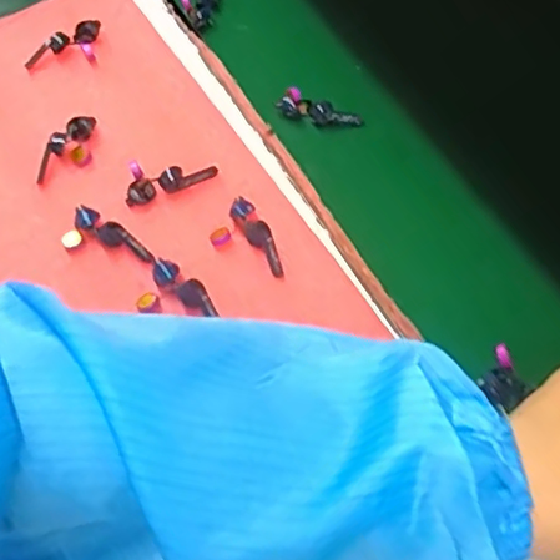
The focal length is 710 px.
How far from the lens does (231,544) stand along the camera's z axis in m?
0.257

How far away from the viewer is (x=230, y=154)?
0.430m

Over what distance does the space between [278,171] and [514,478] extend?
22.8 cm

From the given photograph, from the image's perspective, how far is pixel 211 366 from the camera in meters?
0.290

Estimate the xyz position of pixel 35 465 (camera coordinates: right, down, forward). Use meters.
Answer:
(-0.086, 0.064, 0.263)

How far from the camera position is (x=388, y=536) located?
0.880 ft

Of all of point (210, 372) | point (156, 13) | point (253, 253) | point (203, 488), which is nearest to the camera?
point (203, 488)

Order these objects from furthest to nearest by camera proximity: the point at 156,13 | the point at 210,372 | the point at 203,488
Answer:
1. the point at 156,13
2. the point at 210,372
3. the point at 203,488

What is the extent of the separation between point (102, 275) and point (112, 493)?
15.6cm

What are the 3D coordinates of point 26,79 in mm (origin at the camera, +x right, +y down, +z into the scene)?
(-168, -133, 458)

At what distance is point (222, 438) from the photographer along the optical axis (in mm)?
267

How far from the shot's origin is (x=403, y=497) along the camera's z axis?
0.262 metres

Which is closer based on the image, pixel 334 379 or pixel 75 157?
pixel 334 379

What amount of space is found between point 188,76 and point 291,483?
29.1 cm

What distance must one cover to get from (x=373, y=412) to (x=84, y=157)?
0.828ft

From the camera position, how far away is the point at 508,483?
27.5cm

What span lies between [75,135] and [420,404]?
27.8cm

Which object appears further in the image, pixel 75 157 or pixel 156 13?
pixel 156 13

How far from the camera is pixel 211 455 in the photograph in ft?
0.866

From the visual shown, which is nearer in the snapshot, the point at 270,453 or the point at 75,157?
the point at 270,453

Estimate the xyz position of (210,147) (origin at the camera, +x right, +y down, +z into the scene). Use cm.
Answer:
(-4.3, -8.2, 43.1)

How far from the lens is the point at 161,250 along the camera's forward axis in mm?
401
